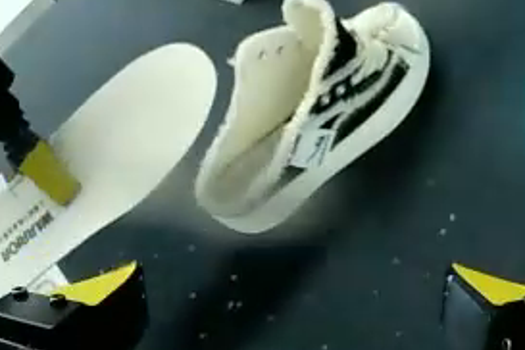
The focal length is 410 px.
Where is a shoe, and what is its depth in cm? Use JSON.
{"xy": [324, 89], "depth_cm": 27.6}
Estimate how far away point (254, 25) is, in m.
0.474
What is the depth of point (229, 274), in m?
0.326
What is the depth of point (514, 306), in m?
0.068
